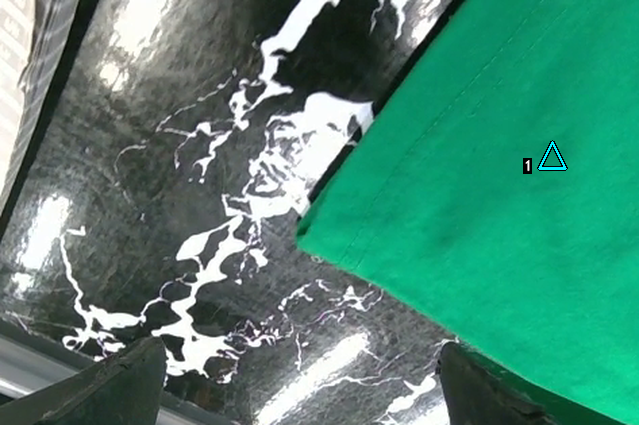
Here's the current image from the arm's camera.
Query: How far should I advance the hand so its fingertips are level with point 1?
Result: about 4.4cm
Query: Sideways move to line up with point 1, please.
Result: right 7.1cm
